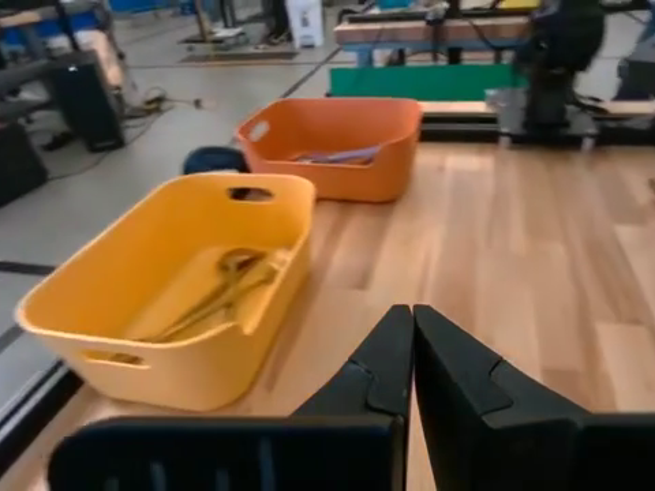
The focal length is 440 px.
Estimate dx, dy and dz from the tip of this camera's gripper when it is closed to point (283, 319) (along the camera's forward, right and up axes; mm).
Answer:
(255, -56, -40)

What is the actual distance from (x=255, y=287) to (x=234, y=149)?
23.5cm

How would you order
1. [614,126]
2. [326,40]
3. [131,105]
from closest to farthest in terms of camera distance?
[614,126] < [131,105] < [326,40]

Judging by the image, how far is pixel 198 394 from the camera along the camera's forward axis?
0.949 ft

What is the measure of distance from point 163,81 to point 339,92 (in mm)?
3848

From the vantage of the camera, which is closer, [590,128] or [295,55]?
[590,128]

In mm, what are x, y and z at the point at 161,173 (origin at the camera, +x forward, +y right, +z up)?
(2894, -1029, 449)

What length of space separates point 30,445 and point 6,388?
155.0cm

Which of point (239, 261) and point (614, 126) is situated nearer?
point (239, 261)

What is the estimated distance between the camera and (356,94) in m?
1.62

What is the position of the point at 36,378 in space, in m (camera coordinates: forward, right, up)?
(0.328, -0.202, -0.093)

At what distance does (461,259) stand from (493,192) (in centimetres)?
13.8

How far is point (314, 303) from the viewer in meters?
0.38

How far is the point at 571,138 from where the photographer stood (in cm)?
55.9

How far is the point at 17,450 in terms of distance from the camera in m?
0.29

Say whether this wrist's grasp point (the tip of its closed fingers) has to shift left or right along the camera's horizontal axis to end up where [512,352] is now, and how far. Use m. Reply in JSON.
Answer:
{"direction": "right", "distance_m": 0.112}

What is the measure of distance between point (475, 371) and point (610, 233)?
42.0cm

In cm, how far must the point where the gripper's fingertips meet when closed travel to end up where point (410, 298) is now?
26.5

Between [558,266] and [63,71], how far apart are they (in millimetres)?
3642

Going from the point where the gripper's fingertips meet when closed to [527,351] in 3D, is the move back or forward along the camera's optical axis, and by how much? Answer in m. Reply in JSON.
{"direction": "forward", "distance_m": 0.197}

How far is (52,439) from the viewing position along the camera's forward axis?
0.987 feet

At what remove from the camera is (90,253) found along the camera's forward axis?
0.34 meters

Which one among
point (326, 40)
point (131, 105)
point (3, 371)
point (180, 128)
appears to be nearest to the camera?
point (3, 371)

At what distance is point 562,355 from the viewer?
0.30 meters

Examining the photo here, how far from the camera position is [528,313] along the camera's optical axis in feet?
1.10

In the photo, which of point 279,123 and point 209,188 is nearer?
point 209,188

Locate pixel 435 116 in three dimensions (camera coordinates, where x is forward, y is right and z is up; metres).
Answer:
(0.673, 0.169, 0.200)
